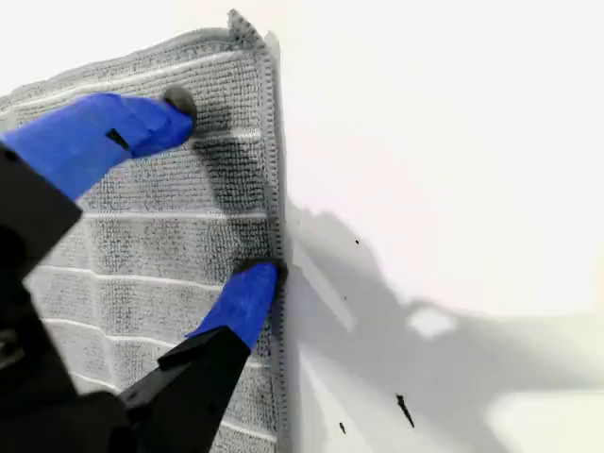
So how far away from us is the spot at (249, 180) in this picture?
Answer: 15.1 cm.
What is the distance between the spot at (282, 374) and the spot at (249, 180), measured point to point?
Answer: 7.4 cm.
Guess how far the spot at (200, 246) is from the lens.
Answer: 16.9 cm.
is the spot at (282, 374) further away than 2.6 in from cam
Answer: Yes.
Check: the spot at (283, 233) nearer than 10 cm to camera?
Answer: No.
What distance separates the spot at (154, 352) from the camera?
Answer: 19.1 cm.
